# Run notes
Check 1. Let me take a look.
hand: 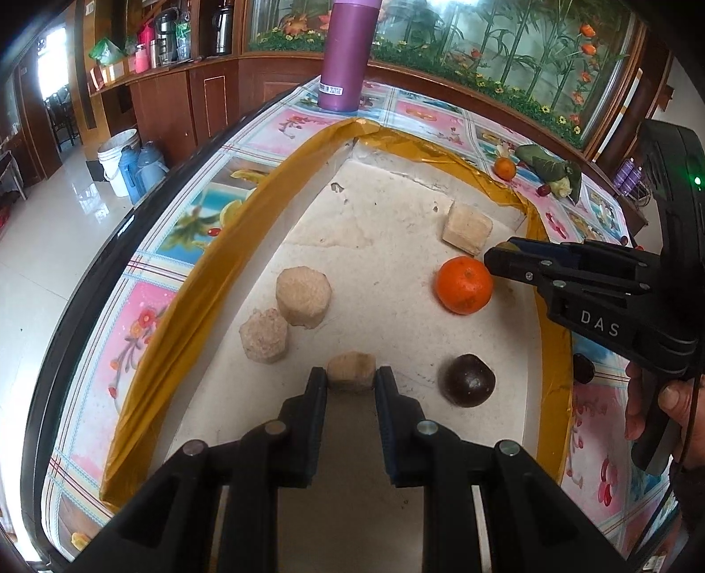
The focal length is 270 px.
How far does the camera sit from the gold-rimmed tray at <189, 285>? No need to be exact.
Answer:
0.09 m
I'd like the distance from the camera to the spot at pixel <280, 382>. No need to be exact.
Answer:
0.12 m
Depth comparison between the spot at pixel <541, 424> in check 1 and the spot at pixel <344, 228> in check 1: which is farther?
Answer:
the spot at pixel <344, 228> in check 1
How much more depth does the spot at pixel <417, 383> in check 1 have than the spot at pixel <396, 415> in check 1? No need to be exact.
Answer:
0.05 m
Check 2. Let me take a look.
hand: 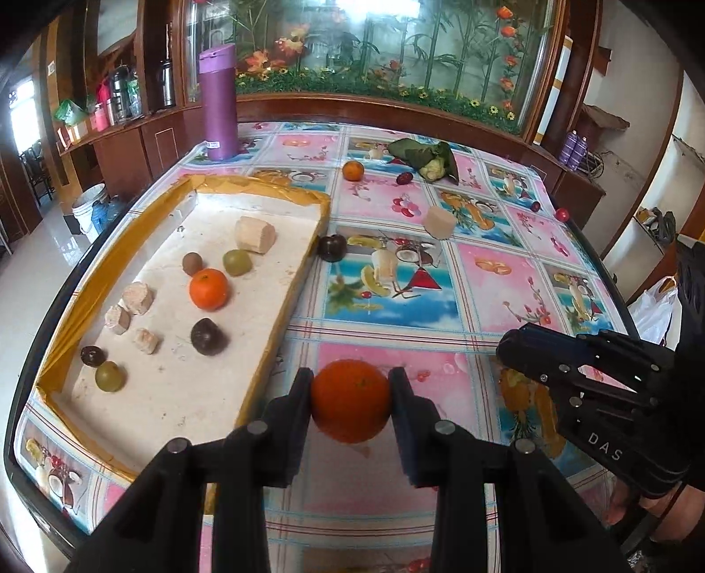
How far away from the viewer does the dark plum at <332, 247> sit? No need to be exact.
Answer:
0.25 m
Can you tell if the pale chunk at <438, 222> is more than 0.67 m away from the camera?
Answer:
no
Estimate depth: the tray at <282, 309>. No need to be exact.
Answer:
0.17 m
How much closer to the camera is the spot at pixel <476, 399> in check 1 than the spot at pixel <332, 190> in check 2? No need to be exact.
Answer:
0.24 m
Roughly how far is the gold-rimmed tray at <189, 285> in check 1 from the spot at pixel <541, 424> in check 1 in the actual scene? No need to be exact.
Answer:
0.19 m
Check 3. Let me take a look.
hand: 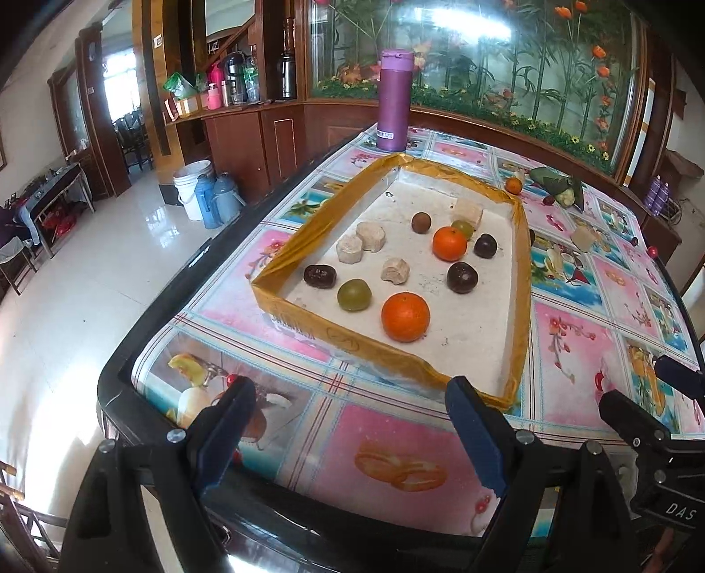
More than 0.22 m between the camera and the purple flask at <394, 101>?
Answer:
yes
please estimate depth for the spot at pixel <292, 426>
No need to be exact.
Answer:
0.14 m
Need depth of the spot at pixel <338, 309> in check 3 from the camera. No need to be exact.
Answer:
0.21 m
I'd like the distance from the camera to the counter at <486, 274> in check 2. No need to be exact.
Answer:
0.28 m
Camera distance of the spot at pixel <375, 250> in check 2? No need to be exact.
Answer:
0.28 m
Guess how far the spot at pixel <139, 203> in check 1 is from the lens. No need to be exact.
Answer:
0.17 m
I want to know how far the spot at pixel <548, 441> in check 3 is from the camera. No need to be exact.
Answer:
0.13 m
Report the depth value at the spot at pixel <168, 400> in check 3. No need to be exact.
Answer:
0.15 m
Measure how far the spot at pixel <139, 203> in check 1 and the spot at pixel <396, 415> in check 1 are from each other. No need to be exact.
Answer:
0.24 m
